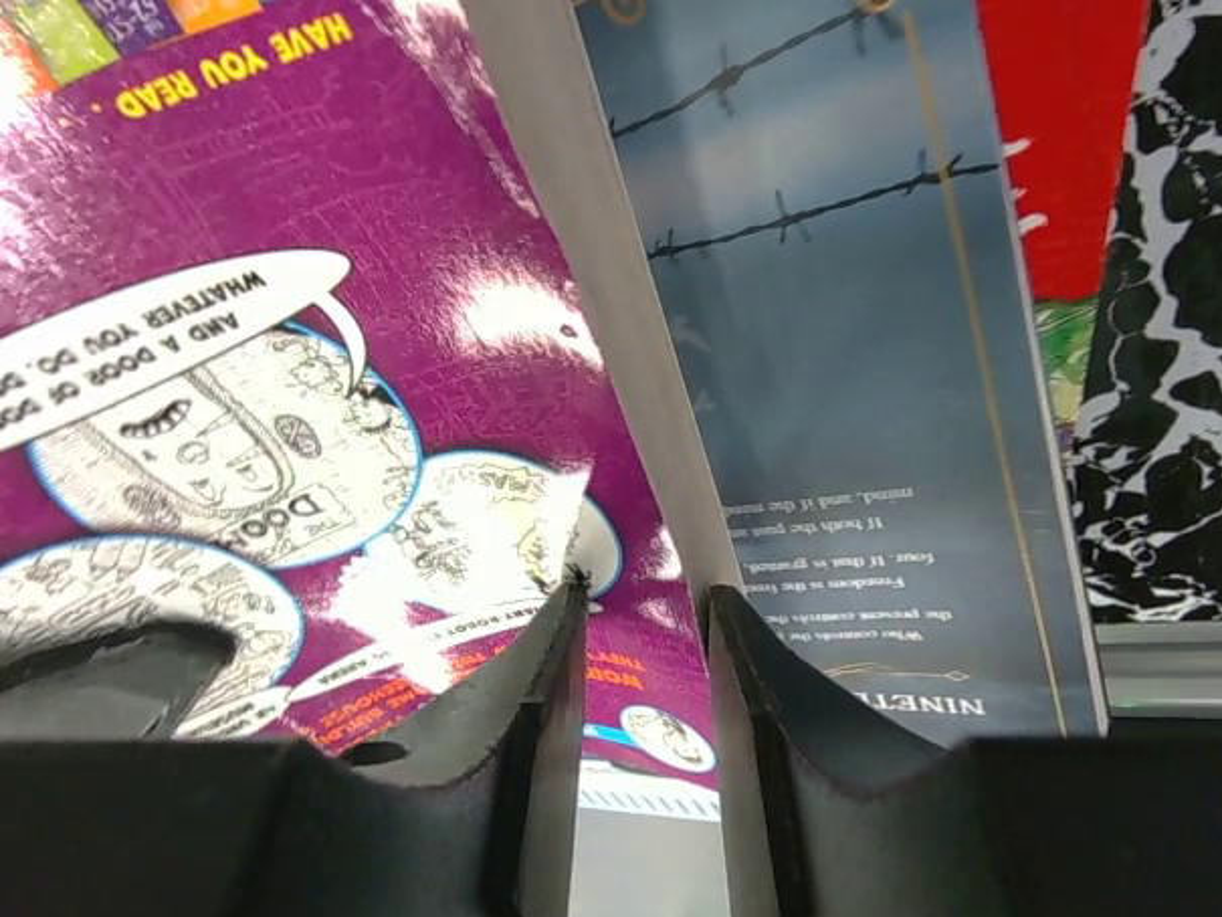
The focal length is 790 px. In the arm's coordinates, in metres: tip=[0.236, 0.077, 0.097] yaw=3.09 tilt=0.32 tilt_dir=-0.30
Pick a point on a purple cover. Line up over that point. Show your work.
Purple cover: pixel (289, 283)
Where the gripper would land: (644, 596)
Offset right in the image ≈ -0.043 m
Offset up in the image ≈ 0.066 m
Image right, in the arm's axes = (cos(yaw), sin(yaw)) = (cos(3.09), sin(3.09)) = (-0.999, 0.052)
Image up, in the arm's axes = (-sin(yaw), cos(yaw)) = (-0.052, -0.999)
Move = offset right * image right + offset up * image up = -0.043 * (-0.999, 0.052) + 0.066 * (-0.052, -0.999) = (0.040, -0.068) m
Goal = tip + move = (0.236, 0.077) + (0.040, -0.068) = (0.276, 0.009) m
Length of the move = sqrt(0.040^2 + (-0.068)^2) = 0.079 m
Lined up before moving (within 0.02 m)? 0.079 >= 0.02, so no
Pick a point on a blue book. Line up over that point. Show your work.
Blue book: pixel (810, 142)
Where the gripper would land: (644, 596)
Offset right in the image ≈ 0.018 m
Offset up in the image ≈ 0.080 m
Image right, in the arm's axes = (cos(yaw), sin(yaw)) = (cos(3.09), sin(3.09)) = (-0.999, 0.052)
Image up, in the arm's axes = (-sin(yaw), cos(yaw)) = (-0.052, -0.999)
Move = offset right * image right + offset up * image up = 0.018 * (-0.999, 0.052) + 0.080 * (-0.052, -0.999) = (-0.022, -0.079) m
Goal = tip + move = (0.236, 0.077) + (-0.022, -0.079) = (0.214, -0.002) m
Length of the move = sqrt((-0.022)^2 + (-0.079)^2) = 0.082 m
Lined up before moving (within 0.02 m)? 0.082 >= 0.02, so no
